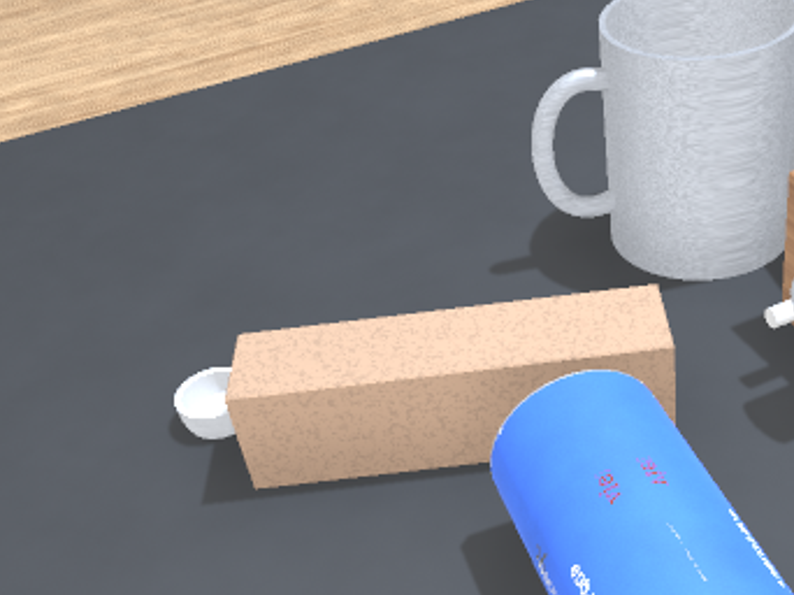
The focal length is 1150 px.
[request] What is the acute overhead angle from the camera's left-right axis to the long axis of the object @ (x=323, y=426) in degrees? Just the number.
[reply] 1
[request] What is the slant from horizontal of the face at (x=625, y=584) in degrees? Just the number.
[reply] 33
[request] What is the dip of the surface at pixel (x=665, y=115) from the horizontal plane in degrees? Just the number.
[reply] 90
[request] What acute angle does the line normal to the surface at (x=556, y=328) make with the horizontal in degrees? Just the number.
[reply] 90
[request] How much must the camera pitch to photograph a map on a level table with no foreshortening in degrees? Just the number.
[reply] 55
